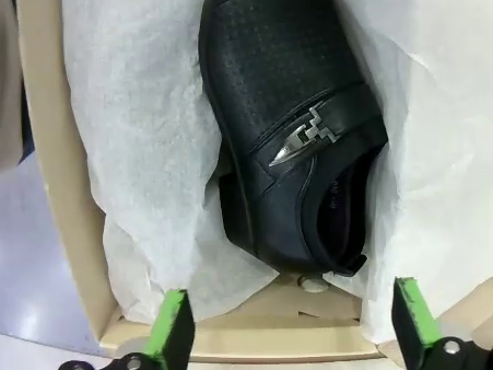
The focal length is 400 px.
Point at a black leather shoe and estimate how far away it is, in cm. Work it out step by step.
Location: (282, 106)
Edge pixels: (210, 99), (363, 77)
Size in the image = √((363 − 210)² + (99 − 77)²) = 155 px
Actual size ≈ 9.4 cm
Depth = focal length × actual size / size in the image = 400 × 9.4 / 155 = 24.3 cm
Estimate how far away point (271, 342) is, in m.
0.28
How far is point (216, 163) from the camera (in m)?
0.27
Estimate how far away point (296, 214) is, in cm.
25.5
